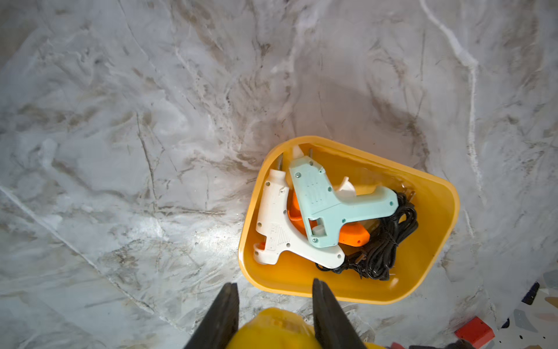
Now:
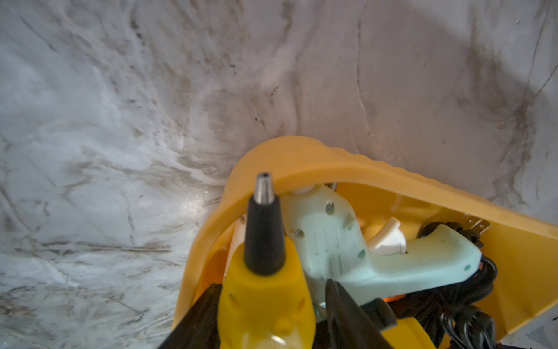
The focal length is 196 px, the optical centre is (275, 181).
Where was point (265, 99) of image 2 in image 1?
[279, 124]
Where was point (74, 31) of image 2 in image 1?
[204, 101]
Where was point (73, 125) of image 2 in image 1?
[193, 139]
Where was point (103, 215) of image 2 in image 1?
[194, 188]
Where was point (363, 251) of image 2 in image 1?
[330, 187]
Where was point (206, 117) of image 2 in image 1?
[252, 134]
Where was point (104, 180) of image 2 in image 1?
[200, 167]
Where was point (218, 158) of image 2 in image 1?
[256, 154]
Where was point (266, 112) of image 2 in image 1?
[280, 131]
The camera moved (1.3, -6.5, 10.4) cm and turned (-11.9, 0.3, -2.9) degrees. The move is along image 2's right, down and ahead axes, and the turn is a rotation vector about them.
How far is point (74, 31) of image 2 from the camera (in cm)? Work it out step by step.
Same point in image 1: (204, 101)
Lens distortion: small, but non-square pixels can throw off triangulation
Estimated depth ≈ 8.2 cm
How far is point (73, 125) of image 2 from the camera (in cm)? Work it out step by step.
Same point in image 1: (193, 139)
Lens distortion: small
Without the rotation = (193, 139) rotated by (11.9, -0.3, 2.9) degrees = (189, 89)
Parallax in x = 189 − 73 = 116 px
Pixels from centre = 189 − 275 = -86 px
Depth = (focal length × move right − pixels from centre × move ahead) ÷ parallax = (196 × 1.3 − (-86) × 10.4) ÷ 116 = (254.8 − (-894.4)) ÷ 116 = 1149.2 ÷ 116 = 9.9 cm
